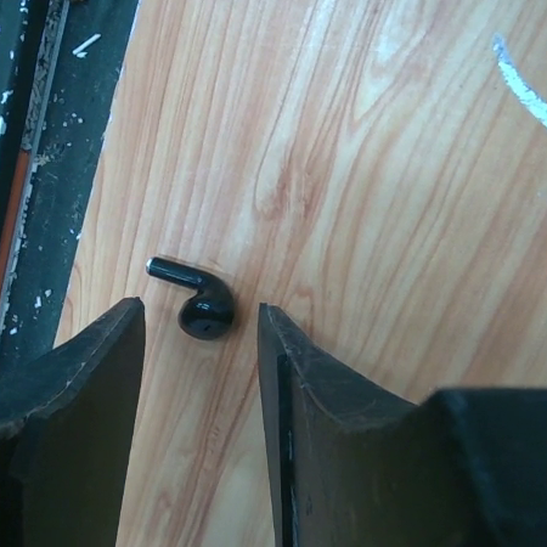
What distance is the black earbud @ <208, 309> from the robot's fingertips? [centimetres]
0.3 centimeters.
